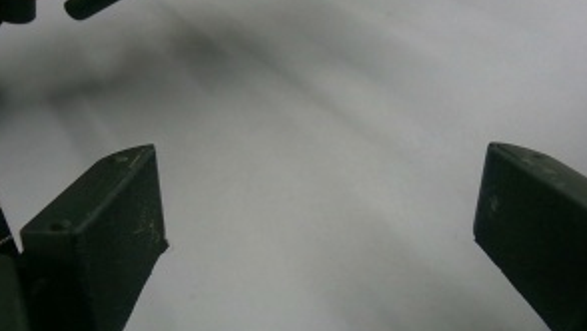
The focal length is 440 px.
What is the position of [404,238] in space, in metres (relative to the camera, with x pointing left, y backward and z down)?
(-0.045, -0.177, 0.030)

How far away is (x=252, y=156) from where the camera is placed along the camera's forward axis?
0.223 metres

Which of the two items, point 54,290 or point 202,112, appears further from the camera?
point 202,112

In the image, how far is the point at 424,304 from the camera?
0.159 metres

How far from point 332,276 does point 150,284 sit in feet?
0.266

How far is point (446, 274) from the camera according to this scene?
164 millimetres

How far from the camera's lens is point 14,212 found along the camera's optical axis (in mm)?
238

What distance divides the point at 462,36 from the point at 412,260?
0.457ft

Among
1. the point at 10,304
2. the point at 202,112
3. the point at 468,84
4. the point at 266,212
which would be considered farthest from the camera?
the point at 202,112

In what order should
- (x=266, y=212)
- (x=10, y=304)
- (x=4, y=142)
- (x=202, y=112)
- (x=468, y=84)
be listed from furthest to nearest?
(x=4, y=142) > (x=202, y=112) > (x=468, y=84) > (x=266, y=212) > (x=10, y=304)

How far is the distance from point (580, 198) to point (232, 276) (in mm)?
139

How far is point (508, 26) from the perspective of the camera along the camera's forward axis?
240 mm

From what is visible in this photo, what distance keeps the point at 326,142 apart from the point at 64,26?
265 millimetres

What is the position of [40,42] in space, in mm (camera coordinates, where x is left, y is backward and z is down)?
(203, -348, -99)

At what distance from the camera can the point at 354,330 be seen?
6.26 inches

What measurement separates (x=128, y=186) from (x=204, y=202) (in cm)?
12.9

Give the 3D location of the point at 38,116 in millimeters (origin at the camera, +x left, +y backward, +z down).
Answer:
(170, -288, -33)

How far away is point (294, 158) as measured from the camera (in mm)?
216

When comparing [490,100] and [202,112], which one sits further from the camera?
[202,112]

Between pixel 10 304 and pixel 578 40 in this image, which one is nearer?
pixel 10 304

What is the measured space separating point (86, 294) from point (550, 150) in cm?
18.8

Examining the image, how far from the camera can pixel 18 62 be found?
1.107ft

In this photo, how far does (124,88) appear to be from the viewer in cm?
28.4
